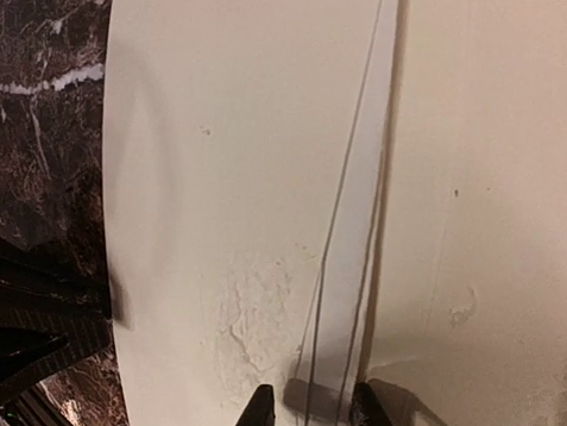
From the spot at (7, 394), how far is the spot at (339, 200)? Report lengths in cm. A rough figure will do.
14

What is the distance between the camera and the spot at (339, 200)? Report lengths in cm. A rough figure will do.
9

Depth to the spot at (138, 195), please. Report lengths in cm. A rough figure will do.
12

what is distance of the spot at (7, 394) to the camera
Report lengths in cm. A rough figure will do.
12

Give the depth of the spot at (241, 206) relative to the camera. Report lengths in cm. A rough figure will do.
10

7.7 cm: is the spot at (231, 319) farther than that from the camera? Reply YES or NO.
YES

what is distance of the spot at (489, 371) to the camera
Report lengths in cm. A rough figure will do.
8

